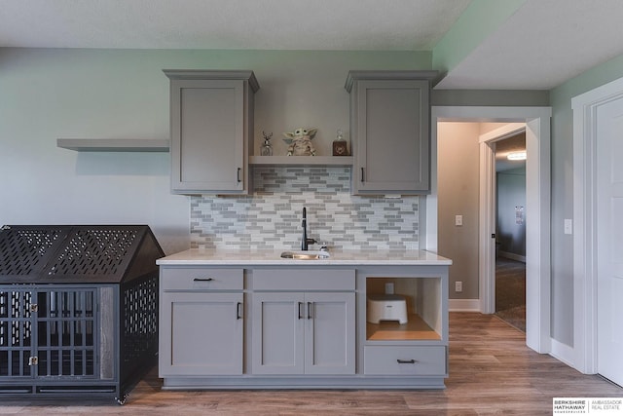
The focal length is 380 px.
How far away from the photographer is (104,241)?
258 cm

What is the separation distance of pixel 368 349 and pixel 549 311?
168cm

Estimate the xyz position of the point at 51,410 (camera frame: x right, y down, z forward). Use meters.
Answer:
(-1.52, 1.18, 2.23)

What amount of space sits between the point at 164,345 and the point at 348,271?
4.08ft

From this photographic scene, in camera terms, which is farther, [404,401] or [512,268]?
[512,268]

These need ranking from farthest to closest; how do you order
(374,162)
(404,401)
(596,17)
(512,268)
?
1. (512,268)
2. (374,162)
3. (404,401)
4. (596,17)

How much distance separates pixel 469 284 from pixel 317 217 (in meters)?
2.34

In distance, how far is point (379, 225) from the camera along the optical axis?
3.07 metres

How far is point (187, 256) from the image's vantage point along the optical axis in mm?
2562

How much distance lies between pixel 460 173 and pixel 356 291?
8.54 ft

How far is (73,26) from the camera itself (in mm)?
2715

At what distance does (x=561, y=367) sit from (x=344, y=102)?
2584 mm

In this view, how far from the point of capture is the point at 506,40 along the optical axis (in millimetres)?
2195

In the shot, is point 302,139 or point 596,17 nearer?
point 596,17

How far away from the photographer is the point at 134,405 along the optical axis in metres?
2.27

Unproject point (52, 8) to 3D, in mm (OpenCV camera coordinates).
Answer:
(-1687, -1297, 2477)

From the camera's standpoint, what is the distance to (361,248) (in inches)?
121

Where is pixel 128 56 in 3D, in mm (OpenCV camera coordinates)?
(-1461, -1208, 3049)

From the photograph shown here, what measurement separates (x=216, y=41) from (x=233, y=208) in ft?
4.25

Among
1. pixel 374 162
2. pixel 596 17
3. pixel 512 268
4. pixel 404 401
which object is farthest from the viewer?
pixel 512 268

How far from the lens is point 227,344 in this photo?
2402 mm

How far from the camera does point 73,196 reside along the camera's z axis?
3.03m

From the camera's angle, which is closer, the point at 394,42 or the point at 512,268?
the point at 394,42
